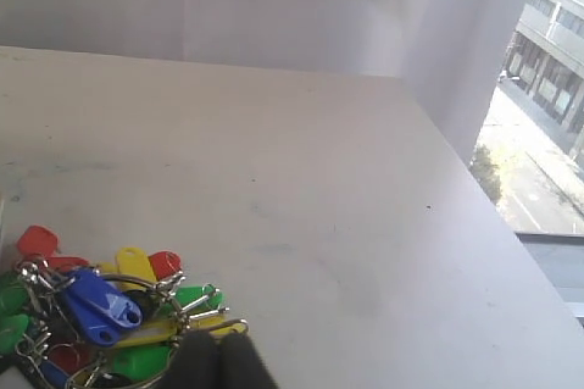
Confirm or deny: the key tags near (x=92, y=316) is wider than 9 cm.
no

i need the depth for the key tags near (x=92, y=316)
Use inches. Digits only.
13

